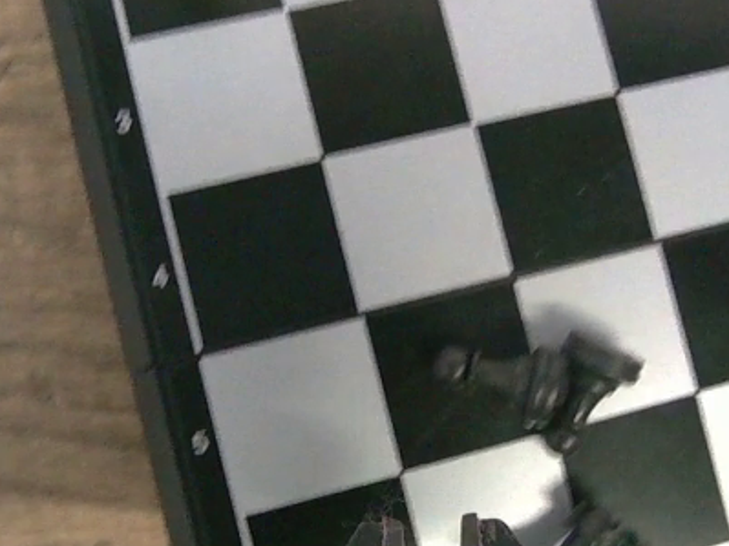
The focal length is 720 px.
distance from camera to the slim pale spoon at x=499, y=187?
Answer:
no slim pale spoon visible
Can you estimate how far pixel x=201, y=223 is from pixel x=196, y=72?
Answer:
about 31 mm
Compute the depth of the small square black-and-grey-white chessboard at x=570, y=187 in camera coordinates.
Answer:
about 146 mm
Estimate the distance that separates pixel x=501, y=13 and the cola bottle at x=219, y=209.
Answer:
can't see any cola bottle
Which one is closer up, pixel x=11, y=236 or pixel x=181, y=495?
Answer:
pixel x=181, y=495
